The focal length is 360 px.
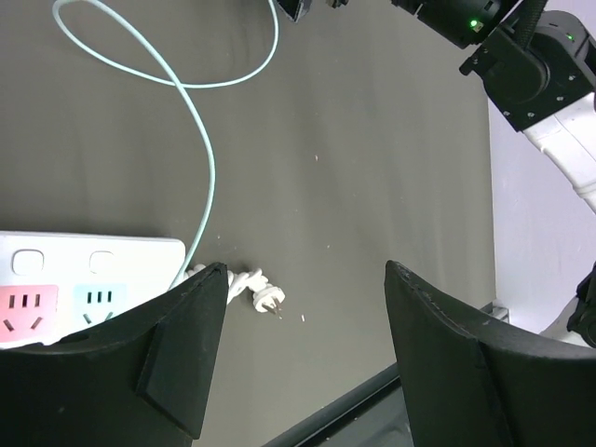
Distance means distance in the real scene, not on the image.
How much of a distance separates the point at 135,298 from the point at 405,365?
216mm

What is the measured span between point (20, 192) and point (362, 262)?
1.220 ft

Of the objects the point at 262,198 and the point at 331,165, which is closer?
the point at 262,198

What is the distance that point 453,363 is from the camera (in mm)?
79

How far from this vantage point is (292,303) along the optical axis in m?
0.406

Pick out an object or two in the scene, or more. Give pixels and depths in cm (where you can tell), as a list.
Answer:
- power strip (94, 280): 24.8 cm
- short coiled white cord (256, 290)

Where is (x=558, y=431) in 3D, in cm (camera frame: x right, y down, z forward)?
(3.6, 3.0, 5.1)

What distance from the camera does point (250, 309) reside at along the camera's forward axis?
369 mm

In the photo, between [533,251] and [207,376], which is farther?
[533,251]

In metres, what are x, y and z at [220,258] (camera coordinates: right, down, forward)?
(-0.078, 0.033, 0.346)

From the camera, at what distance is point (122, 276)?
10.26 inches

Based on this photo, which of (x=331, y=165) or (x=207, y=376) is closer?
(x=207, y=376)

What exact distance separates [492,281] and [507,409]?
82.3 centimetres

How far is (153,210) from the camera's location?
0.995ft

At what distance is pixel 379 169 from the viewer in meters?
0.511

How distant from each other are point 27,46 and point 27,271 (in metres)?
0.154

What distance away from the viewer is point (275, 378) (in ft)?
1.281

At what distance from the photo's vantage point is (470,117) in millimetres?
706
